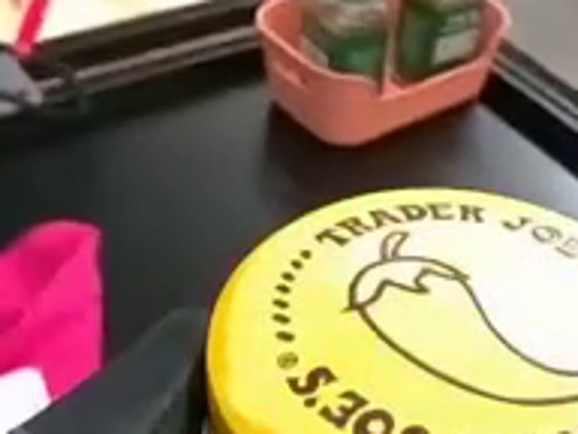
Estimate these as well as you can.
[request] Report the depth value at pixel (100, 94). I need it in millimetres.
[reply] 647 mm
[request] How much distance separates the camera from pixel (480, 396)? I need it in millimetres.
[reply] 80 mm
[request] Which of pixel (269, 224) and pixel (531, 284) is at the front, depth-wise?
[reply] Pixel (531, 284)
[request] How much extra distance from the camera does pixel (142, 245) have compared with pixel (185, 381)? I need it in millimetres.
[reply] 459 mm
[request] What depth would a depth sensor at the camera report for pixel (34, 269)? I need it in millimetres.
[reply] 493 mm
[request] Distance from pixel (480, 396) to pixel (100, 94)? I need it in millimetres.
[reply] 591 mm
